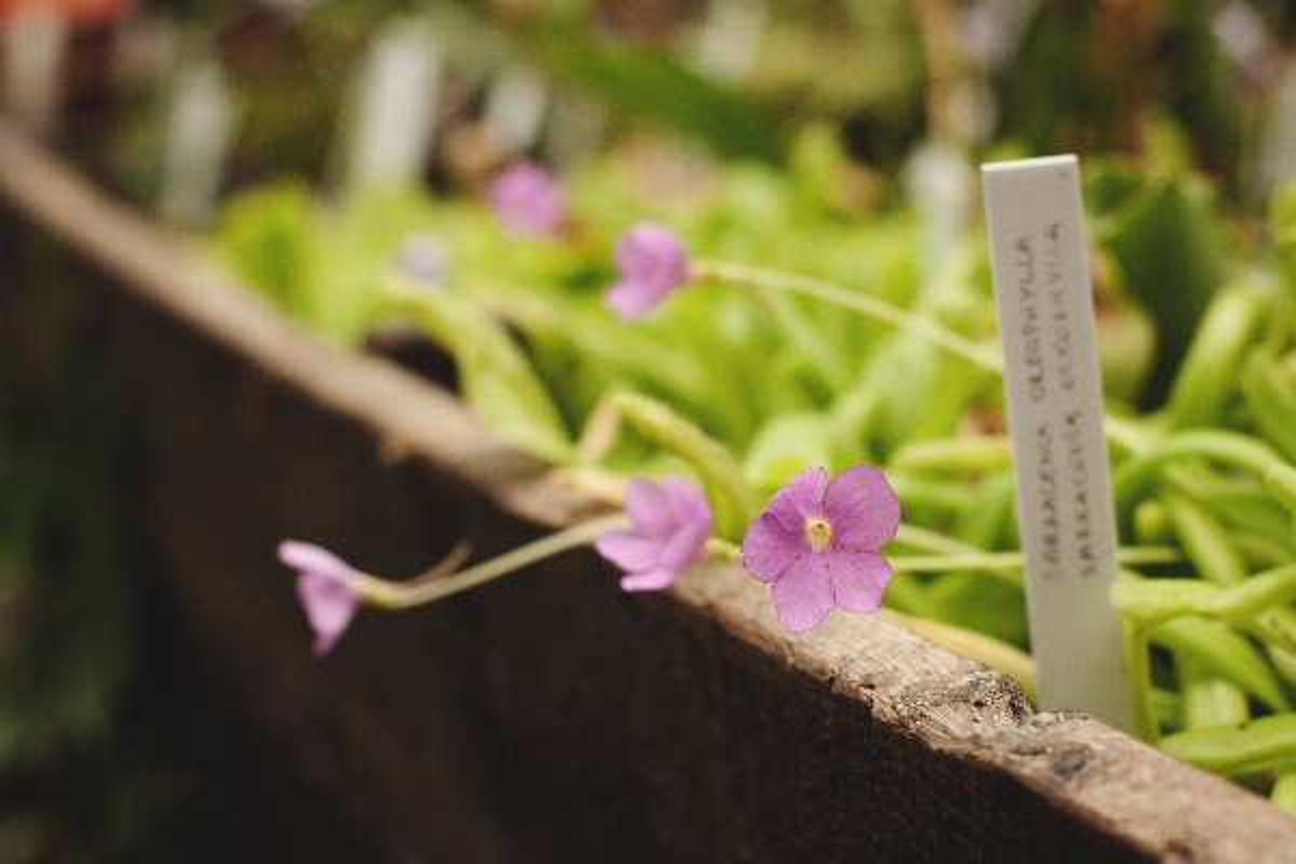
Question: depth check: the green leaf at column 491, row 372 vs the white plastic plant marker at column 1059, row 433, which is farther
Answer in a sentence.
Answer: Of the green leaf at column 491, row 372 and the white plastic plant marker at column 1059, row 433, the more remote from the camera is the green leaf.

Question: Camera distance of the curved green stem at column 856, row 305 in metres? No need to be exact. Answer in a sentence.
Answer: Seen from the camera, the curved green stem at column 856, row 305 lies at a depth of 0.31 m.

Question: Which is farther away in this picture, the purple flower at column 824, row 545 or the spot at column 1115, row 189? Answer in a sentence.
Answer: Checking the purple flower at column 824, row 545 against the spot at column 1115, row 189, the farther from the camera turns out to be the spot at column 1115, row 189.

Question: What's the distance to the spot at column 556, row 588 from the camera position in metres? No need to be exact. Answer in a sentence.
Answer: In this image, the depth of the spot at column 556, row 588 is roughly 0.32 m.

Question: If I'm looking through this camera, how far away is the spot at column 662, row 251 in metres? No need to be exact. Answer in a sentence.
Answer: Relative to the camera, the spot at column 662, row 251 sits at a depth of 0.32 m.

